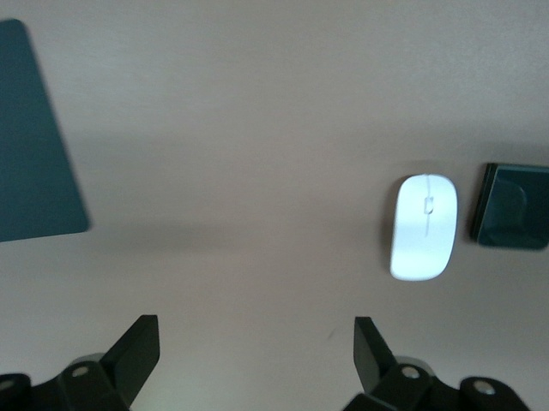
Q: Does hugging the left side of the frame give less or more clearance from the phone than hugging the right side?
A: More.
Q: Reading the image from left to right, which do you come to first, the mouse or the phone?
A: The mouse.
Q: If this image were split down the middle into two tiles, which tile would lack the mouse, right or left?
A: Left.
